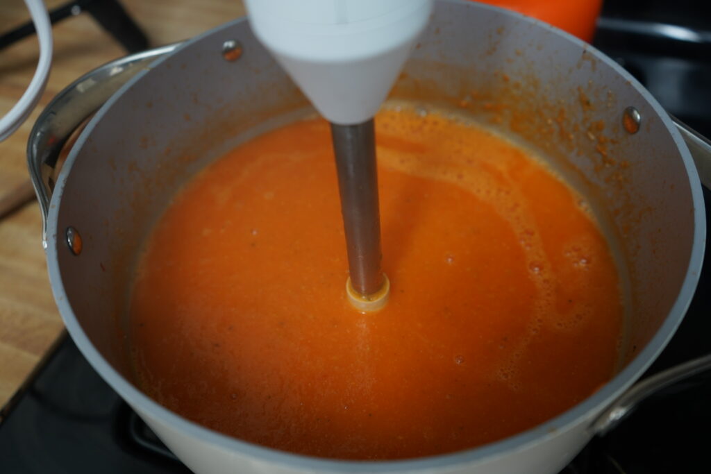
### Which is more close to camera, the stainless steel shaft or the pureed soup at pixel (439, 323)?
stainless steel shaft

### Could you estimate how far the pot handle at pixel (76, 116) is from the camera in meters? Leave out the unit.
0.487

### How far off is the pureed soup at pixel (439, 323) from the stainless steel shaft at pixel (359, 202) in meters? Leave out the unit.
0.111

### The spot at (537, 329) is how far from the camera in meters? Leave out the unit.
0.497

### What distance is the spot at (272, 325) from the camera at in meters? Leave out the unit.
0.504

